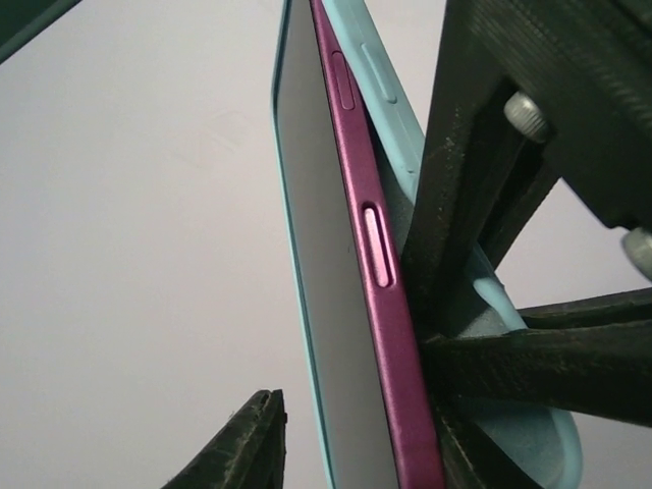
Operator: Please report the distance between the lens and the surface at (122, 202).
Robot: 20.8 inches.
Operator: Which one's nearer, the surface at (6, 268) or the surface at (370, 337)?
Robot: The surface at (370, 337).
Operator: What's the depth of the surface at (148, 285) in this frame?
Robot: 19.4 inches.
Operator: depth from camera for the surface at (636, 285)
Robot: 13.1 inches.
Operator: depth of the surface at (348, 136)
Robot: 3.9 inches.
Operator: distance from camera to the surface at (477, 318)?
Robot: 3.6 inches.
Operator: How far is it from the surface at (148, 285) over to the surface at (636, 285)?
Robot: 18.4 inches.
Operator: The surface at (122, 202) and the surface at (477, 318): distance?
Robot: 20.5 inches.
